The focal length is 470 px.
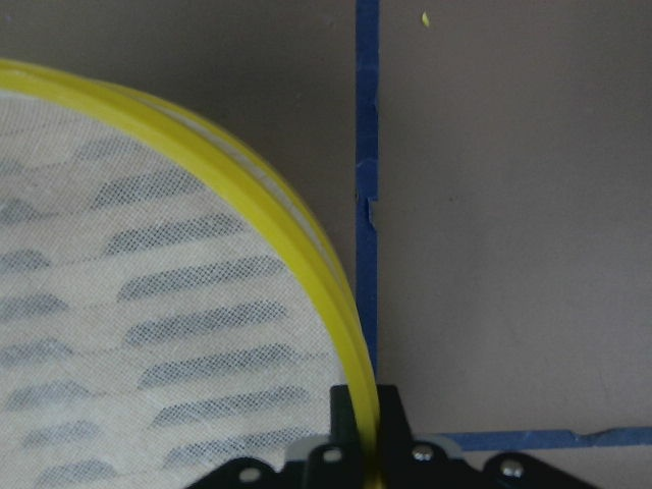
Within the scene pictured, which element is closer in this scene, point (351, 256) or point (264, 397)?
point (264, 397)

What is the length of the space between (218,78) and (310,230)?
0.10m

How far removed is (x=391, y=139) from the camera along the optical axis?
207 mm

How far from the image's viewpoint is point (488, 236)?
0.21m

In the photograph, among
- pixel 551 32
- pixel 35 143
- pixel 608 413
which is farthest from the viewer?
pixel 608 413

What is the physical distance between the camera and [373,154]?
20.8 cm

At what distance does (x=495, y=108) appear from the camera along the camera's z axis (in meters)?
0.21

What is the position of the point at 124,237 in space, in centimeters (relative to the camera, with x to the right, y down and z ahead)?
(-6.8, -0.3, 16.0)

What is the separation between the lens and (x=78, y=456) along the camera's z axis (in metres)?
0.18

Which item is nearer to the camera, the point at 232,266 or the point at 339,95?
the point at 232,266

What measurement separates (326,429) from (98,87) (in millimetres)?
130

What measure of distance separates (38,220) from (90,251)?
0.061 ft

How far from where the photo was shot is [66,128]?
0.14 metres

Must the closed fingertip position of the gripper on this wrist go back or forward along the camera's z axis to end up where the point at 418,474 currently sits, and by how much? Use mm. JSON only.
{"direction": "back", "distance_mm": 54}

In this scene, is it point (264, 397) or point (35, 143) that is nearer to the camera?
point (35, 143)

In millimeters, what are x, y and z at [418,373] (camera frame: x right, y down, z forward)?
(43, 60, 222)

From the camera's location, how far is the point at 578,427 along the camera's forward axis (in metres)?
0.23

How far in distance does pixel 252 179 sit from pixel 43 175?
76 millimetres

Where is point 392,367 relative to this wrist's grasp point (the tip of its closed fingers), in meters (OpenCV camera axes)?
(0.018, -0.001, 0.061)

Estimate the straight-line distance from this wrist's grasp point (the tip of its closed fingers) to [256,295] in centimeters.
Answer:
5.5

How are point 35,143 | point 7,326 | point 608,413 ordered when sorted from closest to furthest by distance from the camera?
1. point 35,143
2. point 7,326
3. point 608,413

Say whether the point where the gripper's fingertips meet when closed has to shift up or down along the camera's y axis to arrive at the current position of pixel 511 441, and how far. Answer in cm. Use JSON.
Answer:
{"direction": "down", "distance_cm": 3.7}

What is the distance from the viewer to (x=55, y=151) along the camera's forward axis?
5.80 inches

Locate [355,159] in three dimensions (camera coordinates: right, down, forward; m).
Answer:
(0.012, -0.038, 0.208)

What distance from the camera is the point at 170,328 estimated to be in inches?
6.73

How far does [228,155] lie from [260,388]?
8.8cm
